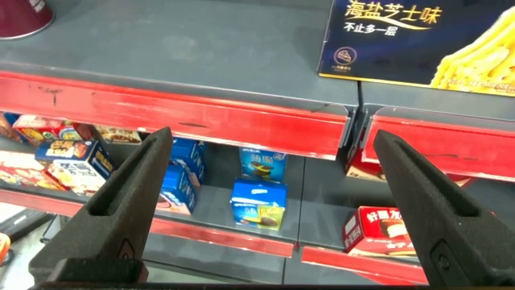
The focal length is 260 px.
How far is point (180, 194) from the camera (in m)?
0.515
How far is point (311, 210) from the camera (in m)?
0.584
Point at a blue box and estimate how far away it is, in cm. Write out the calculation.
Location: (258, 198)
Endpoints: (231, 200), (285, 208)
Size in pixels = sqrt((285 - 231)**2 + (208 - 200)**2) = 55 px
Physical size ~ 9.9 cm
Distance = focal length * physical size / size in pixels = 260 * 9.9 / 55 = 46.8 cm
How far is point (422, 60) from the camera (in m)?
0.196
